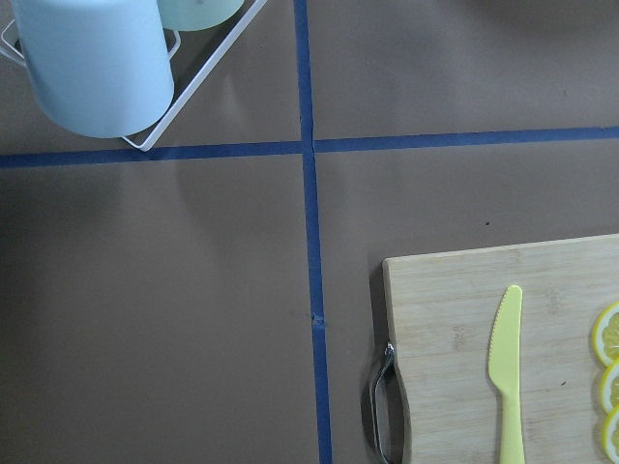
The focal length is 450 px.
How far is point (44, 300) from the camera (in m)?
0.332
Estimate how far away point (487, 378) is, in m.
0.332
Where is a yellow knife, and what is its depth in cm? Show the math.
Location: (504, 353)
Edges: (489, 375), (518, 374)
Span in the image = √((518 - 489)² + (375 - 374)²) = 29 px
True span ≈ 2.2 cm
Depth = focal length × true span / span in the image = 450 × 2.2 / 29 = 34.1 cm
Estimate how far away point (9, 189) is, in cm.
33.4
